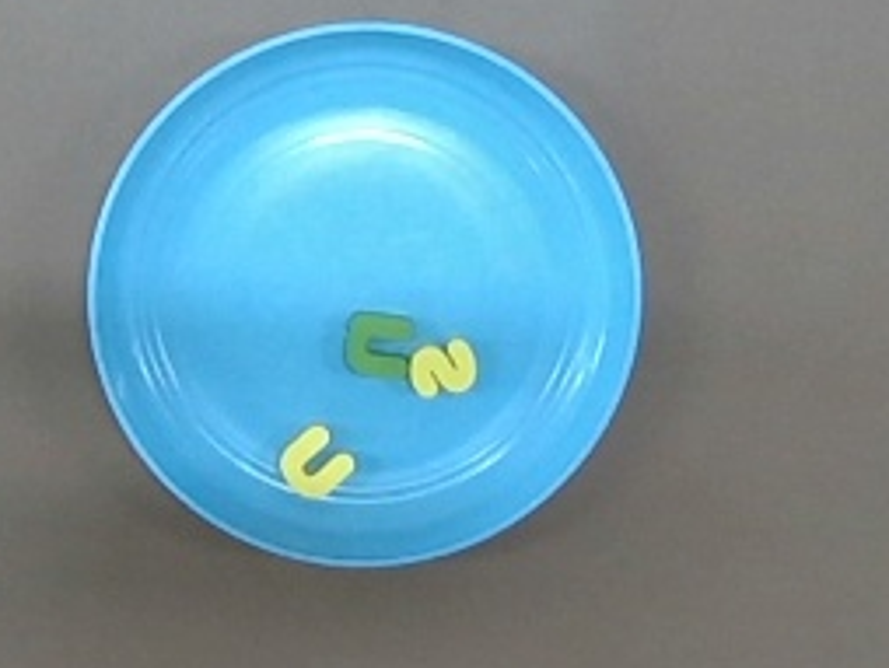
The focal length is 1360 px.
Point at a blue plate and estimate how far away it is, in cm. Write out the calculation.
Position in the image: (337, 173)
Edge pixels: (89, 295), (638, 295)
Apparent size = 638 - 89 = 549 px
Real size: about 19.7 cm
Distance = focal length * real size / apparent size = 1360 * 19.7 / 549 = 48.8 cm
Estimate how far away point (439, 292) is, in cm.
50.6
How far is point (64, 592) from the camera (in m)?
0.52
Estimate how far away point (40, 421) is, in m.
0.51
